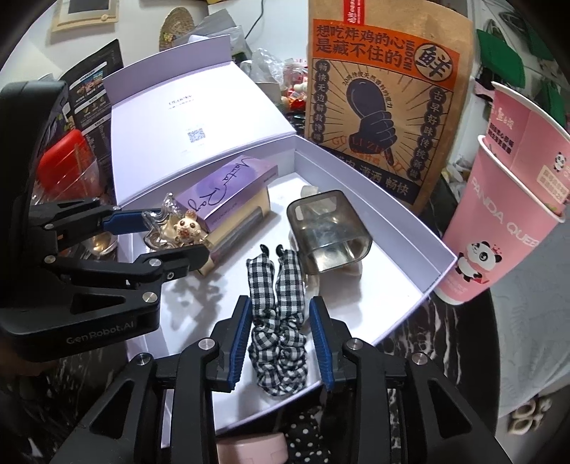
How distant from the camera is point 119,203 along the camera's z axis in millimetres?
185

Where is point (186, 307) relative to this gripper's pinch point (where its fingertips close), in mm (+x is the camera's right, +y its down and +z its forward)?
(-83, 19, 43)

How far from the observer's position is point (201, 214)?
0.163m

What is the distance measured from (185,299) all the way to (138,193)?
0.121m

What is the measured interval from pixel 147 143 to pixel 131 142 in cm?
2.8

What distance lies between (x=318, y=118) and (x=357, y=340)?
0.714 feet

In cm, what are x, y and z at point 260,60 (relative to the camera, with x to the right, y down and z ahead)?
(-3.9, -34.8, 31.1)

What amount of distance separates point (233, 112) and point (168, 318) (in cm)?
24.3

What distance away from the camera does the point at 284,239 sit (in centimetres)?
21.1

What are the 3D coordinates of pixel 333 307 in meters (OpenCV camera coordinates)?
(0.042, 0.050, 0.165)

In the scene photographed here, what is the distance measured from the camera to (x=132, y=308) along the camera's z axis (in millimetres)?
71

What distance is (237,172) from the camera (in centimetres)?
19.4

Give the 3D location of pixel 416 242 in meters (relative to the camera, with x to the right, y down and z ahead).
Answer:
(0.109, -0.001, 0.152)

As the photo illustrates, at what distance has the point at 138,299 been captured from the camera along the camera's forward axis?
0.077 meters

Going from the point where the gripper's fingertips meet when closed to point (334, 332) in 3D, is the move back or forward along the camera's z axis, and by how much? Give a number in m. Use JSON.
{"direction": "back", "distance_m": 0.042}

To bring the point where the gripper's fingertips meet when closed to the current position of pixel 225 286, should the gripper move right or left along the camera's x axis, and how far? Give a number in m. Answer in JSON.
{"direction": "left", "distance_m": 0.049}

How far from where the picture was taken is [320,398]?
4.89 inches

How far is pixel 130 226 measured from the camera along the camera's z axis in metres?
0.140

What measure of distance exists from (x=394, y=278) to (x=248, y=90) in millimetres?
296

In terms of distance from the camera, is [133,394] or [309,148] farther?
[309,148]

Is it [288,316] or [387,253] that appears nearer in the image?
[288,316]

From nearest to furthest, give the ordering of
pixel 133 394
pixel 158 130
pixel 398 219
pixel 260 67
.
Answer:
pixel 133 394 < pixel 398 219 < pixel 158 130 < pixel 260 67

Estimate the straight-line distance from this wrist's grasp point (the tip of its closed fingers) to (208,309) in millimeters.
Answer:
76

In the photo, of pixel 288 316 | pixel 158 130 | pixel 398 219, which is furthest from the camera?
pixel 158 130

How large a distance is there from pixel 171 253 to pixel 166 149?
0.160 m

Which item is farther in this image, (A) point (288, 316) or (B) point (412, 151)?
(B) point (412, 151)

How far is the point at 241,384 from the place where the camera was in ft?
0.431
